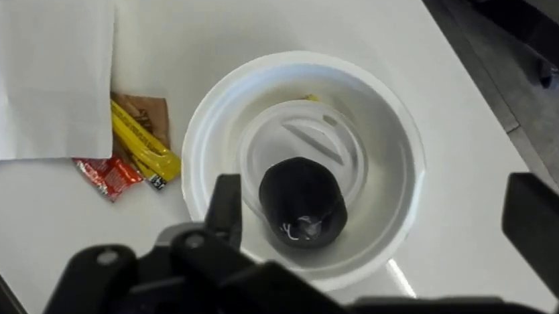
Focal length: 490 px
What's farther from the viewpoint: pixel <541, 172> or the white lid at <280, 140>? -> It would be pixel <541, 172>.
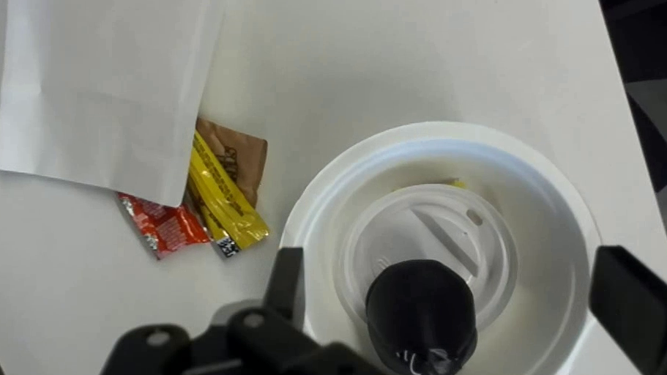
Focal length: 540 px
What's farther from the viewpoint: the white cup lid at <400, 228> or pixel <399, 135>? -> It would be the white cup lid at <400, 228>.
